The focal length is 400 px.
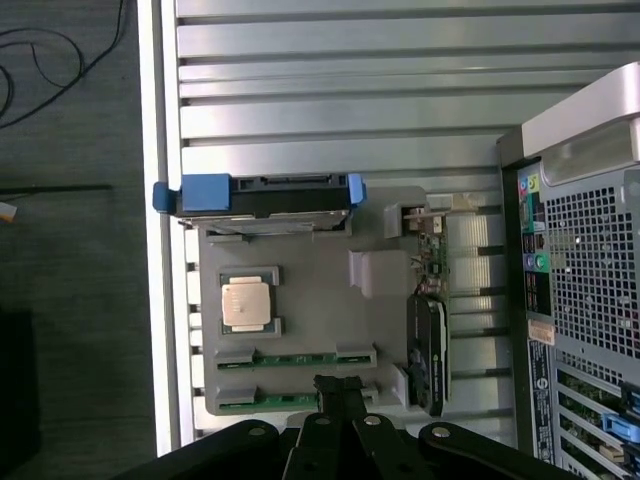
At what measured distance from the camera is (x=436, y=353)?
0.300 m

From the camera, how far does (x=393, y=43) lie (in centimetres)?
38.7

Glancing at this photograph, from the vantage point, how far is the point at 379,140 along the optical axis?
38.4cm

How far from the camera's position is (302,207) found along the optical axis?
22.4cm

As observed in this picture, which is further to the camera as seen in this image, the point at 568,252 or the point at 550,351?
the point at 550,351

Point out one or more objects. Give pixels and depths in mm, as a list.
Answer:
- upright card [429, 350]: 301 mm
- square silver processor [248, 301]: 356 mm
- hard drive [261, 195]: 224 mm
- grey holder [311, 301]: 370 mm

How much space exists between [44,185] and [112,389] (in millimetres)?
665

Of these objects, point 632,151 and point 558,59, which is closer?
point 632,151

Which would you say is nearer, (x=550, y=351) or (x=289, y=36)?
(x=550, y=351)

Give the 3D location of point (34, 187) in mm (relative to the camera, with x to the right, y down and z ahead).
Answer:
(-852, -171, 1164)

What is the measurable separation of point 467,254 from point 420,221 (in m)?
0.094

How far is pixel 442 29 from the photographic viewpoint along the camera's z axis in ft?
1.275

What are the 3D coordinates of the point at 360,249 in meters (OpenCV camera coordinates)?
(0.039, 0.005, 0.374)

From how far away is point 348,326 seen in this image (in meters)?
0.371

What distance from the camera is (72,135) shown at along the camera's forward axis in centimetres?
121.8

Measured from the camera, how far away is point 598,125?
24.5 cm

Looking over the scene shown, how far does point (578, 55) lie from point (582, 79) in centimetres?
2.5

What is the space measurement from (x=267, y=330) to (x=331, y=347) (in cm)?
6.2
